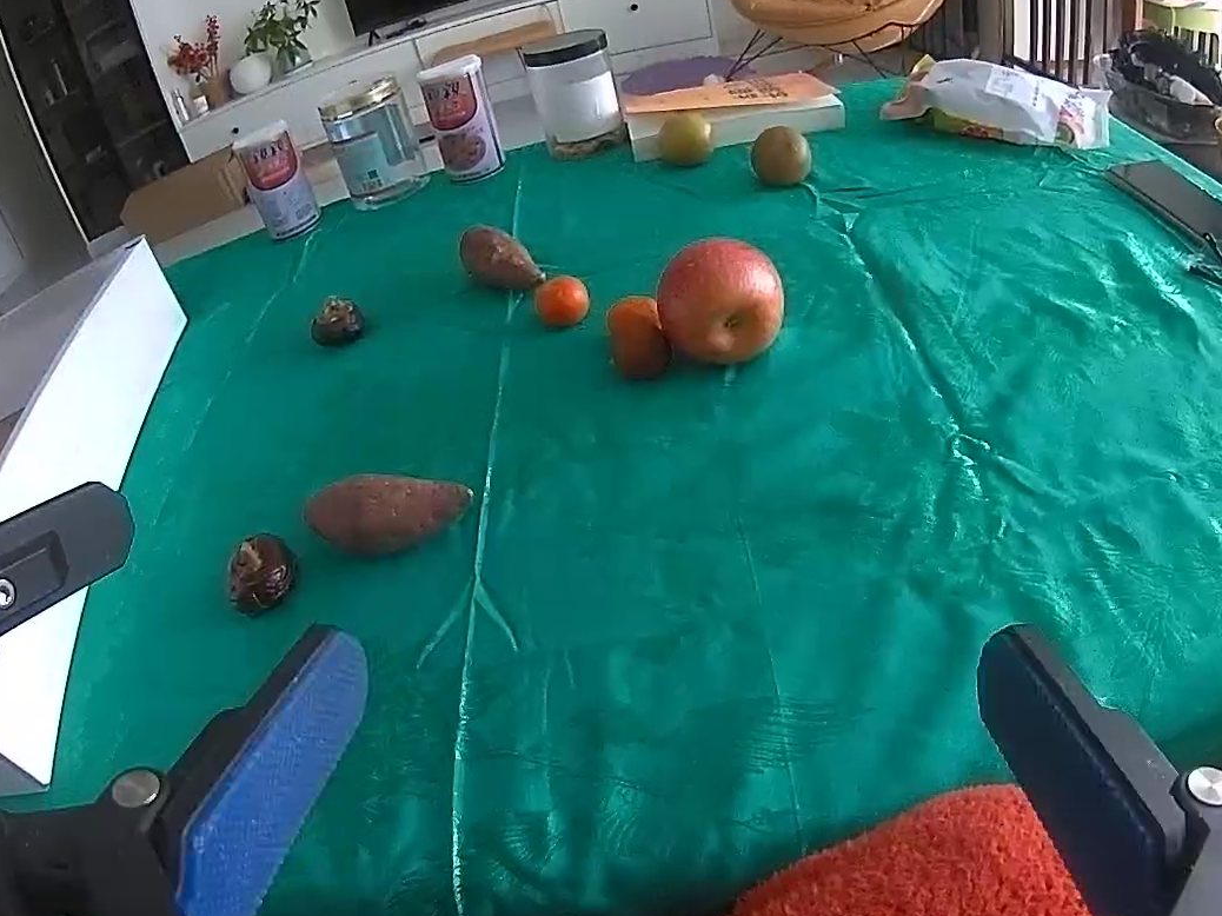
- I'm wondering whether the red apple at column 718, row 294 is less wide than 4 in. Yes or no?
- yes
- In this picture, how far from the camera is the red apple at column 718, row 294 in inches? No need to be exact. Use a full sentence.
- In camera coordinates, the red apple at column 718, row 294 has a depth of 14 in.
- the depth at the green-yellow round fruit at column 686, row 140 in inches? No need to be exact. Use a full sentence.
- The scene depth at the green-yellow round fruit at column 686, row 140 is 24 in.
